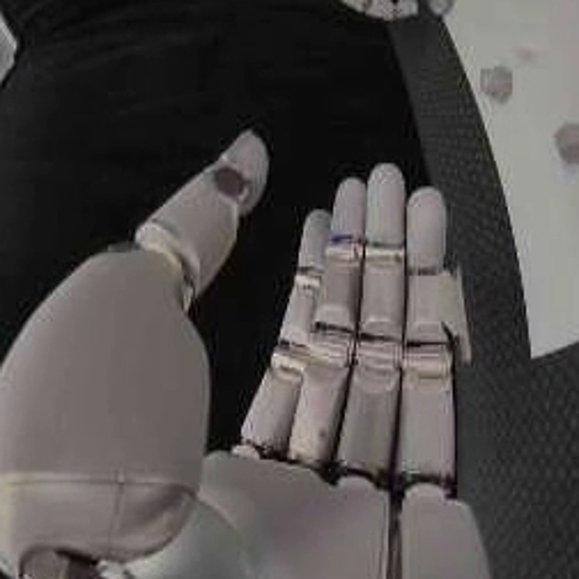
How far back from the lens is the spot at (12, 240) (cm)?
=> 72 cm
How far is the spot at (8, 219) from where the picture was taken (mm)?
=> 743 mm
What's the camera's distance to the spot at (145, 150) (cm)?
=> 77 cm
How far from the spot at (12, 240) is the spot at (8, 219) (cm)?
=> 9 cm
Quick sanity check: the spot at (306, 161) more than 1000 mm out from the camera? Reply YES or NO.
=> NO
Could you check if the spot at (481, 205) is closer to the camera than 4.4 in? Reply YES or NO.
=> NO
